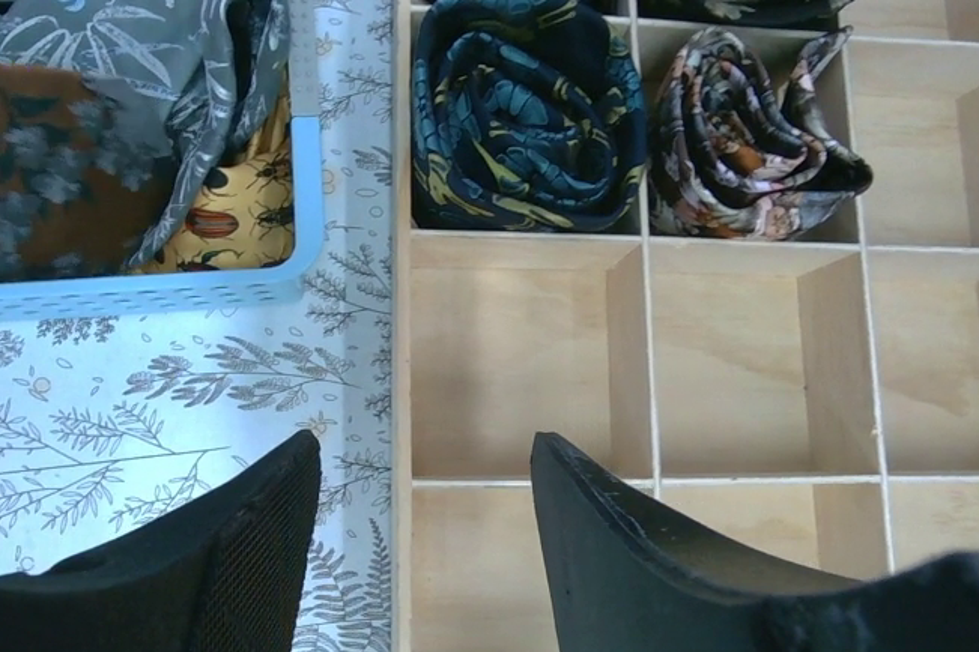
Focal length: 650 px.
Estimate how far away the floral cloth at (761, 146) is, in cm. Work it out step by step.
Actual size ≈ 7.9 cm
Endpoints: (760, 236), (762, 66)
Size in the image = √((762 - 760)² + (236 - 66)²) = 170 px
Distance from the camera = focal length · actual size / size in the image = 650 · 7.9 / 170 = 30.2 cm
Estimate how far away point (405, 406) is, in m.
0.28
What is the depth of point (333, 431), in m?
0.32
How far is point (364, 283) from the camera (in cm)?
33.2
